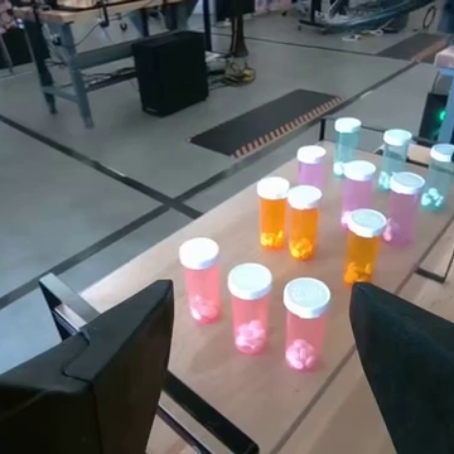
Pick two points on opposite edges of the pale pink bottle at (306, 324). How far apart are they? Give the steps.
Real size: about 2.2 cm
Edges: (286, 324), (324, 324)
Size in pixels = 324 - 286 = 38 px
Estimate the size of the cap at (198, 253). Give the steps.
Real size: about 2.5 cm
Edges: (179, 253), (217, 253)
Size in pixels = 217 - 179 = 38 px
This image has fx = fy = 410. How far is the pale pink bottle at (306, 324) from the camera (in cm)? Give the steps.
Depth = focal length * real size / size in pixels = 410 * 2.2 / 38 = 23.7 cm
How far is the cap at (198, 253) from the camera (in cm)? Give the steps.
Depth = focal length * real size / size in pixels = 410 * 2.5 / 38 = 27.0 cm
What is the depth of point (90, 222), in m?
2.135
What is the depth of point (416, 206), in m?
0.341
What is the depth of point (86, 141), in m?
2.971
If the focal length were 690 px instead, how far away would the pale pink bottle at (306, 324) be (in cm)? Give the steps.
Depth = focal length * real size / size in pixels = 690 * 2.2 / 38 = 39.9 cm
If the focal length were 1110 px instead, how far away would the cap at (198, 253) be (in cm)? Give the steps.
Depth = focal length * real size / size in pixels = 1110 * 2.5 / 38 = 73.0 cm
